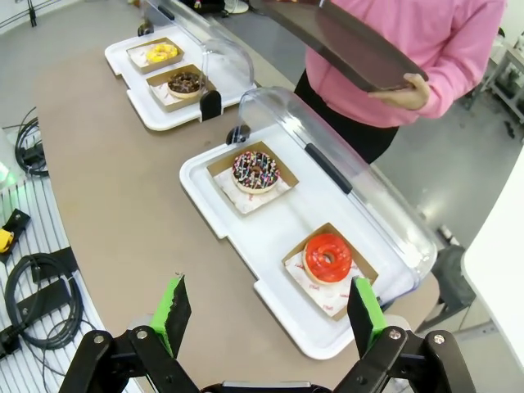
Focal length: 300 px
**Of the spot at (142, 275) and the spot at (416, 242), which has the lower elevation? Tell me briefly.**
The one that's lower is the spot at (142, 275).

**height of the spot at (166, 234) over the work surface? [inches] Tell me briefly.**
Measured up from the work surface, the spot at (166, 234) is at 0.0 inches.

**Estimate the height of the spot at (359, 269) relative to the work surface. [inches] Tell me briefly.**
Relative to the work surface, the height of the spot at (359, 269) is 0.8 inches.

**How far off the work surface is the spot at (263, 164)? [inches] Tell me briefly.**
Measured up from the work surface, the spot at (263, 164) is at 1.7 inches.

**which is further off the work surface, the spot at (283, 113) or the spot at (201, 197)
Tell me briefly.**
Of the spot at (283, 113) and the spot at (201, 197), the spot at (283, 113) is higher.

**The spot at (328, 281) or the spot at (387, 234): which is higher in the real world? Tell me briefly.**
Of the spot at (328, 281) and the spot at (387, 234), the spot at (387, 234) is higher.

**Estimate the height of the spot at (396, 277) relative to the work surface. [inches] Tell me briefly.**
The spot at (396, 277) is 0.6 inches above the work surface.

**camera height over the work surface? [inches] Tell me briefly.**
The camera is 19.9 inches above the work surface.

